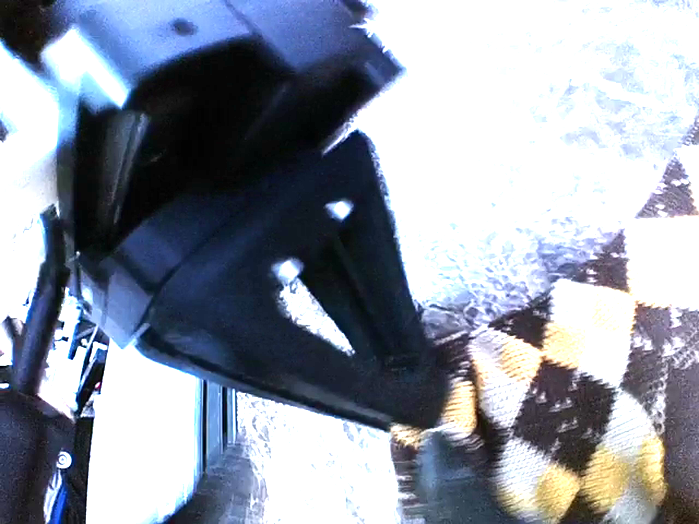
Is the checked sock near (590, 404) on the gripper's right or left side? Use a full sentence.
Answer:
From the hand's current position, the checked sock near (590, 404) is to the right.
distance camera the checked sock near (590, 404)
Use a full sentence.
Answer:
The checked sock near (590, 404) lies at roughly 2.8 inches from the camera.
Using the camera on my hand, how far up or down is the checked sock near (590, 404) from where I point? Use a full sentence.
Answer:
From the hand camera's perspective, the checked sock near (590, 404) is offset from the gripper centerline by 1.1 inches up.
